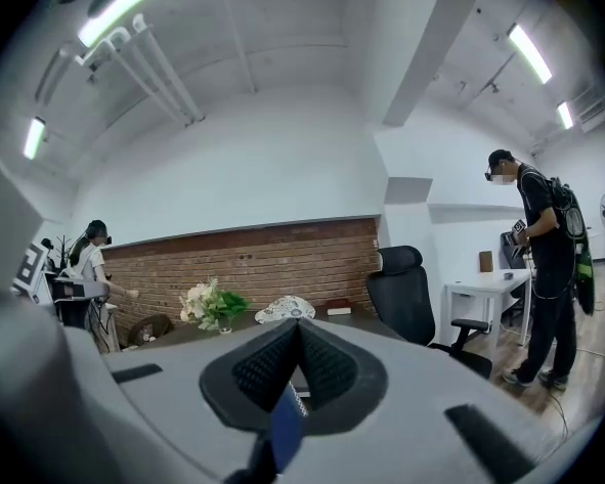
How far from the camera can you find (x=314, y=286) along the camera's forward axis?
1182 millimetres

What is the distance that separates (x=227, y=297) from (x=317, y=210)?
84.6 centimetres

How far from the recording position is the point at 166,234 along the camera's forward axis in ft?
3.702

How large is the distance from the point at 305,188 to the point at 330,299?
0.882 m

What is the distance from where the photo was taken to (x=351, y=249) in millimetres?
1215

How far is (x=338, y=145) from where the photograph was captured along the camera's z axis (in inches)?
46.33

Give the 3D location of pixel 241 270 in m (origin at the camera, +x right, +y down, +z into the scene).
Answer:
(-0.507, 0.237, 1.206)

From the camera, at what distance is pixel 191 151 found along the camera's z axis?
48.05 inches

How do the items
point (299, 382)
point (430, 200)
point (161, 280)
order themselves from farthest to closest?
point (161, 280), point (430, 200), point (299, 382)

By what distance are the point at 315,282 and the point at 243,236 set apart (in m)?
0.709

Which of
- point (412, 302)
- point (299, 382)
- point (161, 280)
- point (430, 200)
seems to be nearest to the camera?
point (299, 382)

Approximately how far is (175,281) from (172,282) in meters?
0.044

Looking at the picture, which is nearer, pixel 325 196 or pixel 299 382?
pixel 299 382

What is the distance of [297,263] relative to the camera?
1209 mm

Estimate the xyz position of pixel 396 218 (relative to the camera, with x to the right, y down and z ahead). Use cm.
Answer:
(69.9, -17.4, 103.6)

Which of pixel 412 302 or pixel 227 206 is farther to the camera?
pixel 227 206

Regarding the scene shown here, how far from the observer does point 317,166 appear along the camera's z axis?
1155 mm

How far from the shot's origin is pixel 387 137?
95.8cm

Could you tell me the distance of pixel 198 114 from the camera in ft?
3.977

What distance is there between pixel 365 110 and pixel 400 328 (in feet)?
5.953

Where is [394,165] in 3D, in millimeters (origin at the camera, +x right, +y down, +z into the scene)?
(645, -536, 921)

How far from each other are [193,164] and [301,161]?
1.038 meters

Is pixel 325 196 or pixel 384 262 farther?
pixel 325 196
